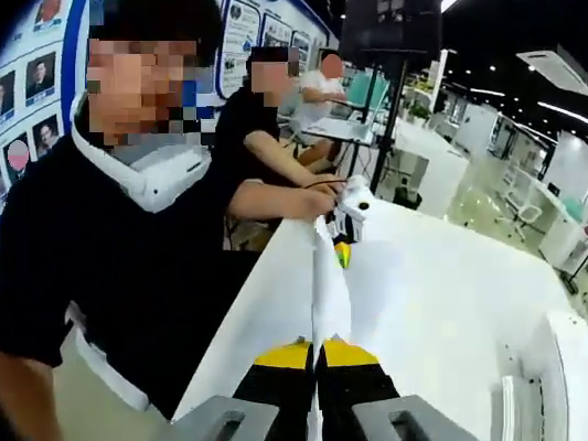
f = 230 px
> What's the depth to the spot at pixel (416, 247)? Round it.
about 55 cm
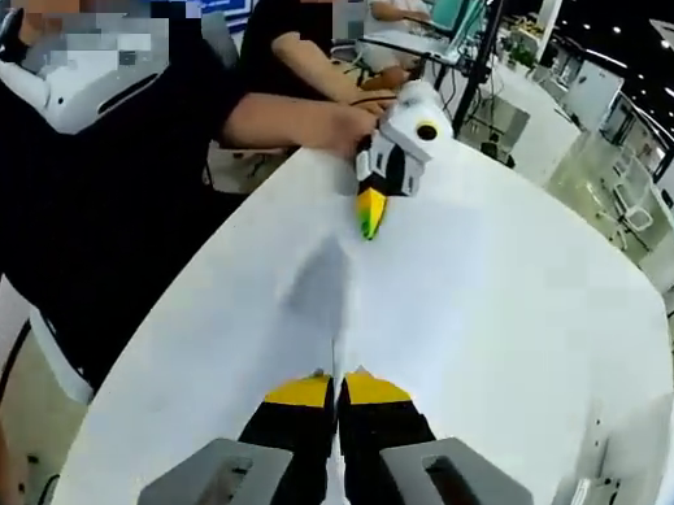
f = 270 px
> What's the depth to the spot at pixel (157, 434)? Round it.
about 16 cm
